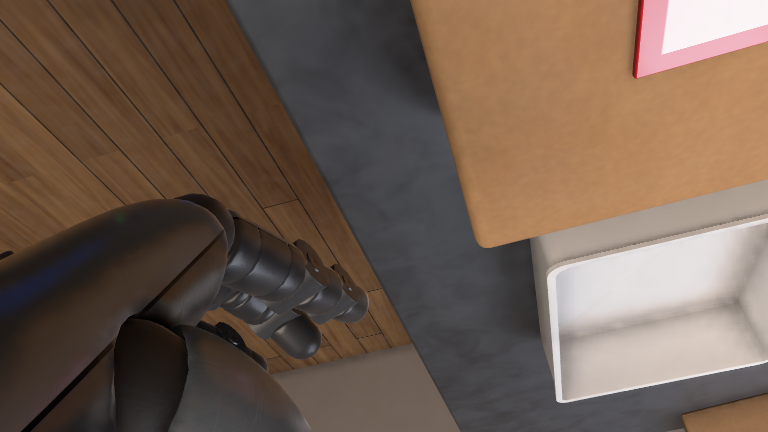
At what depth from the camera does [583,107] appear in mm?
277

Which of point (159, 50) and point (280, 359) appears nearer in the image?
point (159, 50)

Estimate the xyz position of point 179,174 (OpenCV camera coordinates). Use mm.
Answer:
(-532, -108, 1469)

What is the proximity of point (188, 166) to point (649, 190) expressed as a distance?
1300 mm

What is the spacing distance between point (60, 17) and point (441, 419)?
5.908 feet

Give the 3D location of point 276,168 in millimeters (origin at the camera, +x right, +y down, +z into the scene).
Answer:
(-284, -125, 1490)

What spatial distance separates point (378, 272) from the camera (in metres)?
0.612

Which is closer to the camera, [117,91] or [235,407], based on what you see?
[235,407]

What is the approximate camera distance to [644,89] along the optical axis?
0.273 meters

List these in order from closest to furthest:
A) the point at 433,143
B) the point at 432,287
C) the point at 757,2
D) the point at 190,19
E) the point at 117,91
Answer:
the point at 757,2
the point at 433,143
the point at 432,287
the point at 190,19
the point at 117,91

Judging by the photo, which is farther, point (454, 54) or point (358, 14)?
point (358, 14)

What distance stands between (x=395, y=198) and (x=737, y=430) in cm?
96.7

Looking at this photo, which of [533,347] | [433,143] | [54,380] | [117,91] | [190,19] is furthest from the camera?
[117,91]

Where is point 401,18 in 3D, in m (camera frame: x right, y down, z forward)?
(0.012, -0.131, 0.375)

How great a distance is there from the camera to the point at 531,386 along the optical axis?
930mm

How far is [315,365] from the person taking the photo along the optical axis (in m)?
2.450

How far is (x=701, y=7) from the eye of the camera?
23.5cm

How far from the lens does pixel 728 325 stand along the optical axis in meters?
0.733

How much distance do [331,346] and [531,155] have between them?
83.92 inches

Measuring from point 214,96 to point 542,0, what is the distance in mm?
1166

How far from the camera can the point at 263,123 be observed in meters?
1.366

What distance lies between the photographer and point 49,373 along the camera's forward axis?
6.5cm

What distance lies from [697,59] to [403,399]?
7.083ft
